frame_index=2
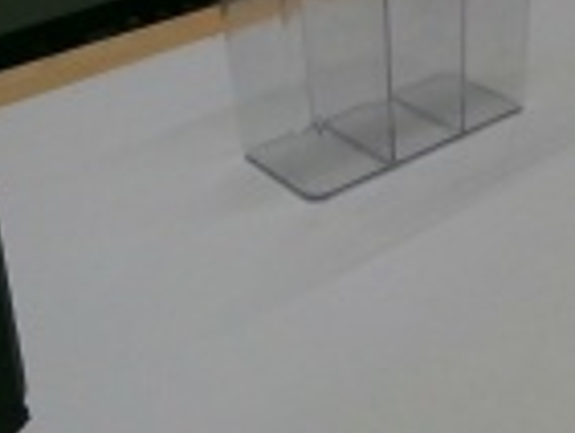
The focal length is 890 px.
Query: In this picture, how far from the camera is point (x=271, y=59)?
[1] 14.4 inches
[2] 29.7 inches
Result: [1]
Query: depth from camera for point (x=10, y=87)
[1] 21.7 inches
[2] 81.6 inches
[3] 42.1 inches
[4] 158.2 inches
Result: [1]
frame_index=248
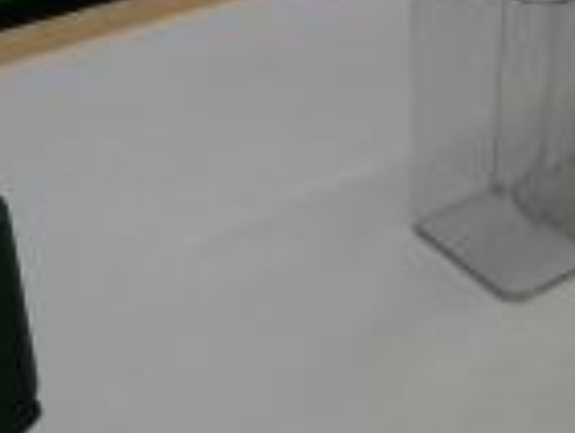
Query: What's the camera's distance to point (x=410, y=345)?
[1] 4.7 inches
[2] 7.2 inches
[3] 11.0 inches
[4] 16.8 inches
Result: [3]
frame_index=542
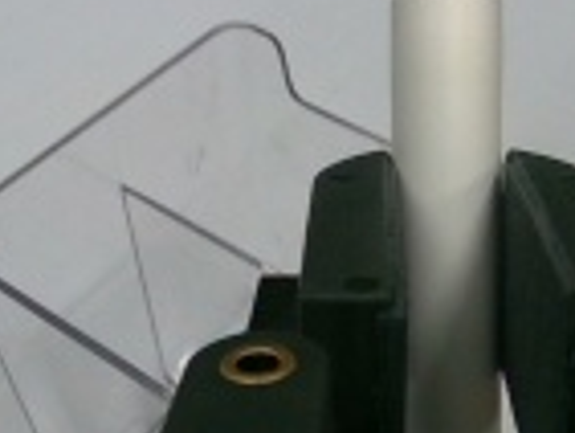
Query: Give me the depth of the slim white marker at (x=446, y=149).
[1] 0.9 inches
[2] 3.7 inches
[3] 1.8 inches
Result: [2]
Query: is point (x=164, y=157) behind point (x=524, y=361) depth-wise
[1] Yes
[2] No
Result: [1]
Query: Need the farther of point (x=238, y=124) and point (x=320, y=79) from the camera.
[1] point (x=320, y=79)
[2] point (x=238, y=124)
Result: [1]
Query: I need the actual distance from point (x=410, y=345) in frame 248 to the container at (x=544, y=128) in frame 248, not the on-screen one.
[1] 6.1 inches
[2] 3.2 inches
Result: [2]
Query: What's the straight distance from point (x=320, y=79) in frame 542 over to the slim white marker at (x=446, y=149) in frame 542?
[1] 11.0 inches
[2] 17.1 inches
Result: [1]
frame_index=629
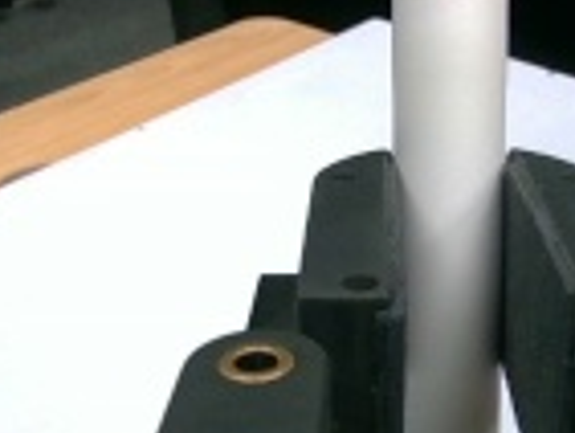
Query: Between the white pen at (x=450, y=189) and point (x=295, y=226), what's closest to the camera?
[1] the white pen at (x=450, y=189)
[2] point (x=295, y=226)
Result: [1]
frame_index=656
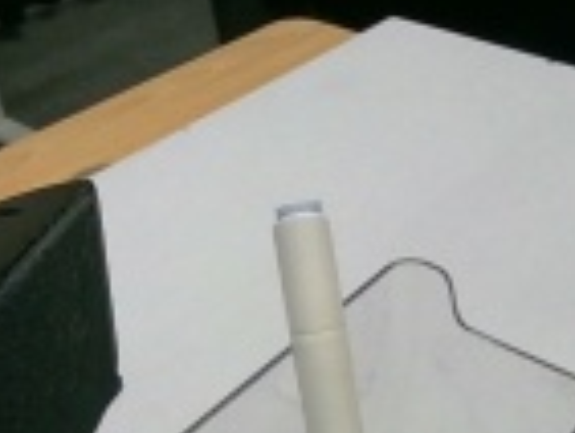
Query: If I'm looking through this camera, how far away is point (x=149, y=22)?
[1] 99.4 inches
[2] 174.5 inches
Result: [1]
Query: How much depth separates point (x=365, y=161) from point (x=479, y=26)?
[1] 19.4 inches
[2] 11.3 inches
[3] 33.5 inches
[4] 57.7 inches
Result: [1]
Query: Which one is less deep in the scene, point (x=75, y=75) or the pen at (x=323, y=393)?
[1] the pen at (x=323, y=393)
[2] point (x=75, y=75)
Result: [1]
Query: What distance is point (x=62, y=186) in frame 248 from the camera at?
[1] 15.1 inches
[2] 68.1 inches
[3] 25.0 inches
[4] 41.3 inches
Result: [1]
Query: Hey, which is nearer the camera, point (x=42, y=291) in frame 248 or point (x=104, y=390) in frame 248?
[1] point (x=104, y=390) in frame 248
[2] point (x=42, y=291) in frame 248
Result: [1]
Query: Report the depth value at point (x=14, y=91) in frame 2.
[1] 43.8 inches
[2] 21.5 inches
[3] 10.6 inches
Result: [2]
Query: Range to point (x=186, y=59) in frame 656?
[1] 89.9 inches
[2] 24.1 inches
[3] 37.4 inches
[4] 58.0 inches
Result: [1]
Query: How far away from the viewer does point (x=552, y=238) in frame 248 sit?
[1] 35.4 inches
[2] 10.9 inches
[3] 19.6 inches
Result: [2]
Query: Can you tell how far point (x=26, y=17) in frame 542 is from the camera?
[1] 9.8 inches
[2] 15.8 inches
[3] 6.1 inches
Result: [2]
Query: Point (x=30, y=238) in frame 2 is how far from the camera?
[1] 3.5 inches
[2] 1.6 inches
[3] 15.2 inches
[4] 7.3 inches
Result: [3]
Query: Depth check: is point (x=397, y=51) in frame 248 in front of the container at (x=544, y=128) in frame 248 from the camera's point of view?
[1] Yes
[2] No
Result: [2]
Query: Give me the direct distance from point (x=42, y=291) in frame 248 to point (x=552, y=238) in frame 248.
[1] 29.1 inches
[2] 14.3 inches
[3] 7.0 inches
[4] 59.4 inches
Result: [3]
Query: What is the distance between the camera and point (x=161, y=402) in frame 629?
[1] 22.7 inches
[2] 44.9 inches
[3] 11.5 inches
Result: [3]
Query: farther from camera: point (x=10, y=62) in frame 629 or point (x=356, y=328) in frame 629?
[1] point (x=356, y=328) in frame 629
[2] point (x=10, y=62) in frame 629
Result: [2]
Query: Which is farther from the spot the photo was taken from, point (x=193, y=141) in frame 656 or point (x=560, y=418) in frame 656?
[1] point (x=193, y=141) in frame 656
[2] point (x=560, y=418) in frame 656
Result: [1]
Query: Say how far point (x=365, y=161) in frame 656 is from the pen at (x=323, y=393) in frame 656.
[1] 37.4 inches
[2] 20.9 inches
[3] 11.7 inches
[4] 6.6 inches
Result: [3]
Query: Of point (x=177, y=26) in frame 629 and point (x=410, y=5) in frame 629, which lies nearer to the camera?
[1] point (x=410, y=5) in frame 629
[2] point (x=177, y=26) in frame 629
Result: [1]
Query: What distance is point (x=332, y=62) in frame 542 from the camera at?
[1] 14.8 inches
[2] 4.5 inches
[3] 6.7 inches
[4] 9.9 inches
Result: [1]
